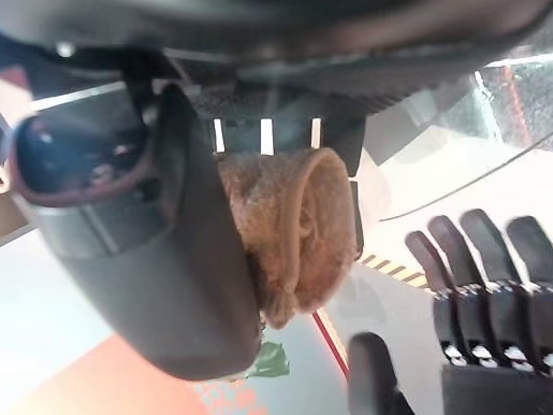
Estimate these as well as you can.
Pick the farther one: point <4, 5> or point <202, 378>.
Point <202, 378> is further away.
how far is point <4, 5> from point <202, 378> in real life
That's roughly 3.5 in.
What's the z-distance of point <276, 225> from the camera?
3.5 in, roughly.
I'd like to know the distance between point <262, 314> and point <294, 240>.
I'd say 0.9 in.
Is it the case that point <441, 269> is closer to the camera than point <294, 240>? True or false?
false
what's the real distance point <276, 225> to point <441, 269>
About 7.2 in, straight-line.
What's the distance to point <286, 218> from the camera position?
I'd estimate 3.5 in.
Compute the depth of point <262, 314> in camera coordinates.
3.6 in, roughly.
